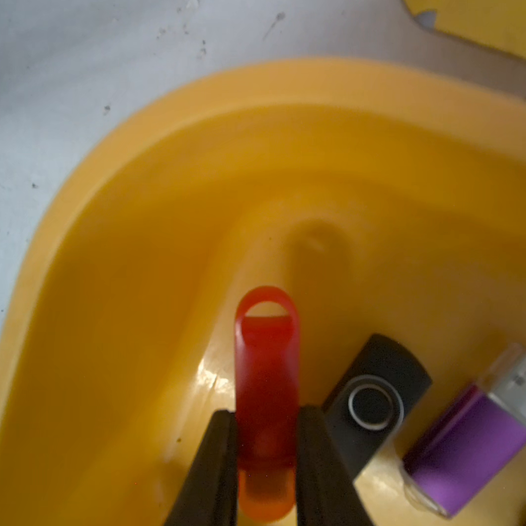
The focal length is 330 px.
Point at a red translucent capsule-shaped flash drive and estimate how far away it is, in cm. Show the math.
Location: (274, 399)
Edge pixels: (236, 404), (298, 404)
Span in pixels = 298 - 236 = 62 px
Actual span ≈ 1.5 cm
Distance = focal length * actual span / span in pixels = 330 * 1.5 / 62 = 8.0 cm
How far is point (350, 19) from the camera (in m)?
0.103
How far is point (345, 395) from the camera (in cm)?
9.5
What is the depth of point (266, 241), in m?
0.111
